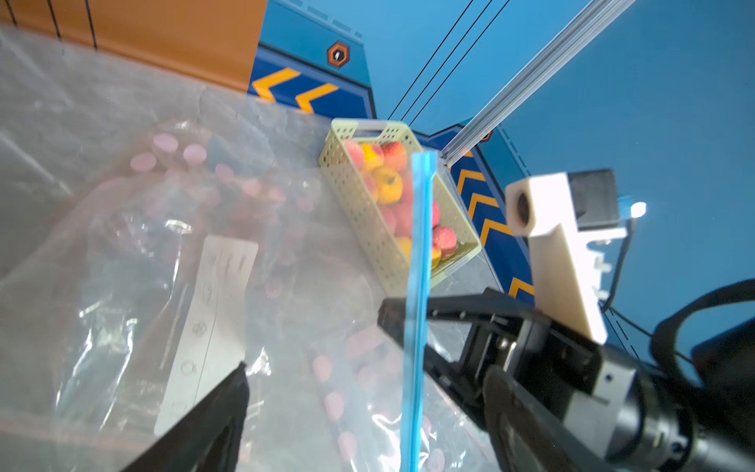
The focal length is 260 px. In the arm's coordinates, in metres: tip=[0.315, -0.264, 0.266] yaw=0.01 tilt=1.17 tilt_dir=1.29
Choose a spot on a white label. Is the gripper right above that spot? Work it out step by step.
White label: at (210, 349)
Going straight down, the gripper lands at: (233, 413)
Error right in the image ≈ -0.036 m
Error up in the image ≈ 0.053 m
Image right, in the arm's axes = (cos(yaw), sin(yaw)) = (cos(0.01), sin(0.01)) = (1.000, 0.010)
Image up, in the arm's axes = (-sin(yaw), cos(yaw)) = (-0.010, 1.000)
Move = error right · image right + error up · image up = -0.036 · (1.000, 0.010) + 0.053 · (-0.010, 1.000) = (-0.037, 0.053) m
Goal = tip + move = (0.315, -0.264) + (-0.037, 0.053) = (0.278, -0.211) m
Length of the move = √((-0.037)² + 0.053²) = 0.065 m
Lined up (within 0.02 m)? 0.065 ≥ 0.02, so no
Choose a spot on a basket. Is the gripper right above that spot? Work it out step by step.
Basket: at (386, 258)
Going straight down, the gripper lands at: (233, 413)
Error right in the image ≈ 0.164 m
Error up in the image ≈ 0.194 m
Image right, in the arm's axes = (cos(yaw), sin(yaw)) = (cos(0.01), sin(0.01)) = (1.000, 0.010)
Image up, in the arm's axes = (-sin(yaw), cos(yaw)) = (-0.010, 1.000)
Move = error right · image right + error up · image up = 0.164 · (1.000, 0.010) + 0.194 · (-0.010, 1.000) = (0.162, 0.196) m
Goal = tip + move = (0.315, -0.264) + (0.162, 0.196) = (0.477, -0.068) m
Length of the move = √(0.162² + 0.196²) = 0.254 m
Lined up (within 0.02 m)? 0.254 ≥ 0.02, so no
